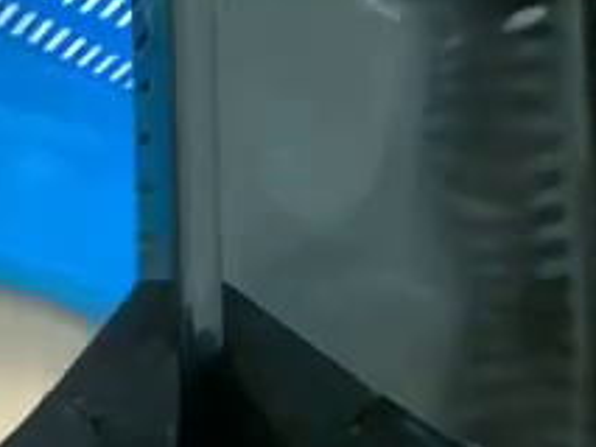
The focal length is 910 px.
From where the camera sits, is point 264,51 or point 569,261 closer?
point 264,51

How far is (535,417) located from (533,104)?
0.183ft

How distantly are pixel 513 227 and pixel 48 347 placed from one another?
16.4 centimetres

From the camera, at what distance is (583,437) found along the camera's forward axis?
0.178 metres

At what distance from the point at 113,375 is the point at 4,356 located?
210 millimetres

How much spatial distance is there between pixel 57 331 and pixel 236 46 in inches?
6.43

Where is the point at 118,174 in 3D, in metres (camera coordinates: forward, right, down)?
(0.319, -0.064, -0.017)

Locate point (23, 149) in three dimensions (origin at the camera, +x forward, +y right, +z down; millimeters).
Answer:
(295, -92, -25)

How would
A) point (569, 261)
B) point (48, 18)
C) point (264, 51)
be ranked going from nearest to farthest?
point (264, 51) < point (569, 261) < point (48, 18)

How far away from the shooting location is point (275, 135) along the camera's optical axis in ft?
0.512

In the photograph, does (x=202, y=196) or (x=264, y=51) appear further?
(x=264, y=51)

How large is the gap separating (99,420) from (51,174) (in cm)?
24.3

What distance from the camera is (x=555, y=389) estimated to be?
0.177m

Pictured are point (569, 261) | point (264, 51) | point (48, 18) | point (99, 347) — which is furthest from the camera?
point (48, 18)

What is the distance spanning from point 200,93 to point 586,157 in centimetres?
10.6

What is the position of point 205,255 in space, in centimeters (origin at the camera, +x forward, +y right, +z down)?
(9.3, -1.0, 0.3)

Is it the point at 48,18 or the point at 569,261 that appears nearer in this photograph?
the point at 569,261

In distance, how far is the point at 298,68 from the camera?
15.9 centimetres

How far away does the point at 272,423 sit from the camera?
0.073 metres

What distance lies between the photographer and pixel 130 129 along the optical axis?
32.7cm

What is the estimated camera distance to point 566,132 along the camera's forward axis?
18.0cm

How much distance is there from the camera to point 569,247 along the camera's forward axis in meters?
0.179

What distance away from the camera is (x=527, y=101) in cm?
17.7
